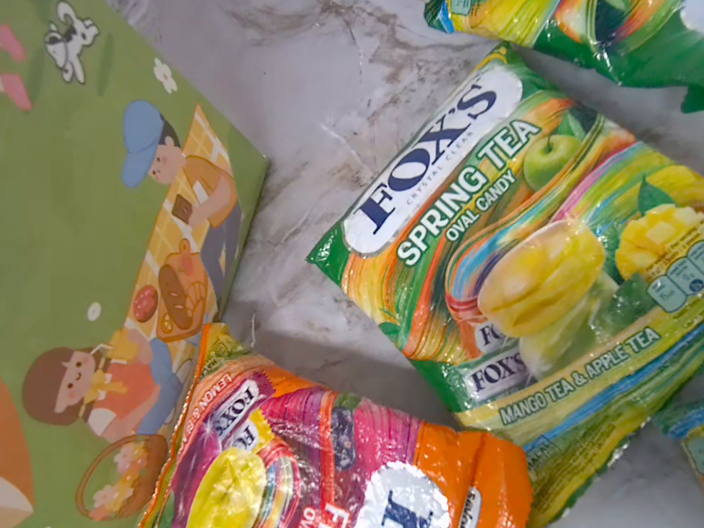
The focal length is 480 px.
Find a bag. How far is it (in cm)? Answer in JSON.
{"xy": [557, 268], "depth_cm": 18.5}
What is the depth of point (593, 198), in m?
0.179
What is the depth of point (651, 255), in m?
0.173
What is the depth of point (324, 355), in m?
0.242
